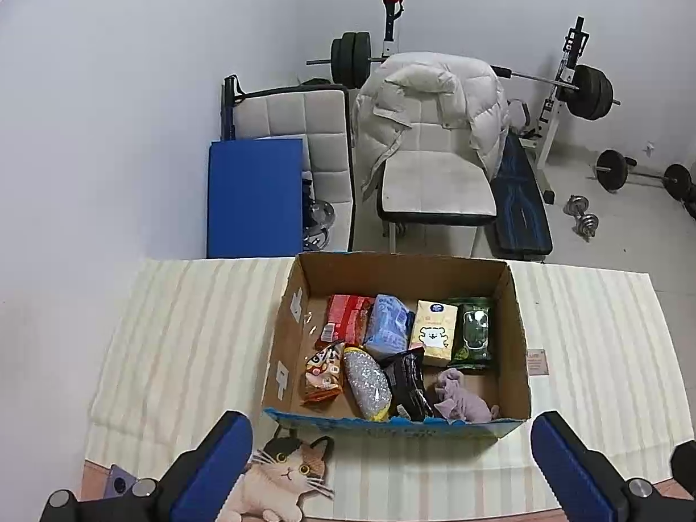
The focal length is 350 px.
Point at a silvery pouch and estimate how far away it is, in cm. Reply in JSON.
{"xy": [368, 384], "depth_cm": 49.5}
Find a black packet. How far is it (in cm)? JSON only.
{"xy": [407, 381], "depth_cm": 48.8}
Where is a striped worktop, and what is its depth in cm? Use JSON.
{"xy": [189, 335], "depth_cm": 56.8}
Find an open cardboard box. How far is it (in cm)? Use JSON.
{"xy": [516, 347], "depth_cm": 47.5}
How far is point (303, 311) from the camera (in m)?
0.57
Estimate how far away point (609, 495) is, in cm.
6.5
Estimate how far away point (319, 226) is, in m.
1.11
